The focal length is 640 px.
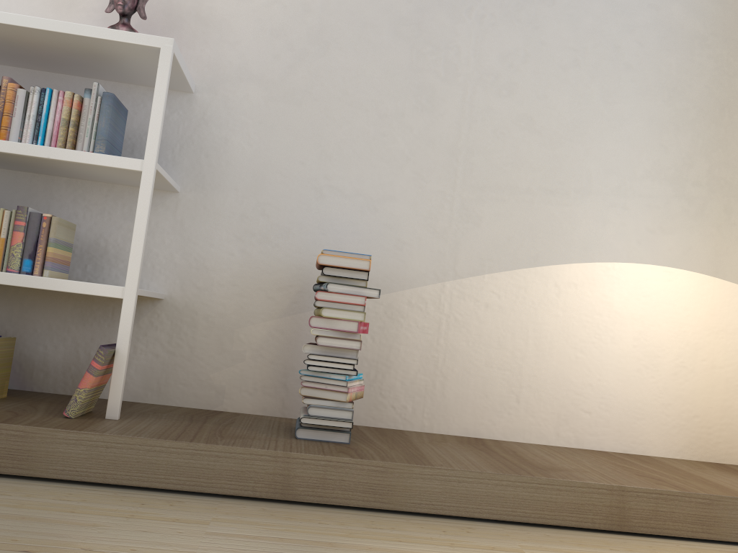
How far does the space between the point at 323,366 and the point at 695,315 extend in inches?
70.8

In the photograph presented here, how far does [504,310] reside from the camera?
287 cm

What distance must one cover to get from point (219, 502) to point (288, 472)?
0.23 m

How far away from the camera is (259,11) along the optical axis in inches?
112

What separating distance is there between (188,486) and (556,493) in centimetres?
120

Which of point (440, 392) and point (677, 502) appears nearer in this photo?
point (677, 502)

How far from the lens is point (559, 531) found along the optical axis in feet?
6.88

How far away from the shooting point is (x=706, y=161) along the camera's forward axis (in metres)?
3.02

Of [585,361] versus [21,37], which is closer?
[21,37]

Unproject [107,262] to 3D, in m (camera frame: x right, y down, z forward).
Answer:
(-1.11, -0.06, 2.72)

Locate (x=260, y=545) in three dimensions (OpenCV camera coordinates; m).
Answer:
(-0.28, 0.69, 1.64)

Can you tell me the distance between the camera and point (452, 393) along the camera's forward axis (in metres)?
2.82

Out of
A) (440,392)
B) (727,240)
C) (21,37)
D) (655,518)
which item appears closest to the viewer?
(655,518)

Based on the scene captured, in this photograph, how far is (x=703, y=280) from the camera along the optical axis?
298cm

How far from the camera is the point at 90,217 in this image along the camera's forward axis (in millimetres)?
2721

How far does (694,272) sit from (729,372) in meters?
0.49

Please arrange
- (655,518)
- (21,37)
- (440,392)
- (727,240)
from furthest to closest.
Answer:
(727,240)
(440,392)
(21,37)
(655,518)

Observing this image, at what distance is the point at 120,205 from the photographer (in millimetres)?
2736

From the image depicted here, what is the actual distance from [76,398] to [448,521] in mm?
1309

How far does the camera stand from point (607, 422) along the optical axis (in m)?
2.88

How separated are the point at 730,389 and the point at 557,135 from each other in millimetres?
1422

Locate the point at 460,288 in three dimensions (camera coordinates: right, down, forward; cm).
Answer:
(41, 5, 286)

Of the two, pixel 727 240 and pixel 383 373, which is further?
pixel 727 240
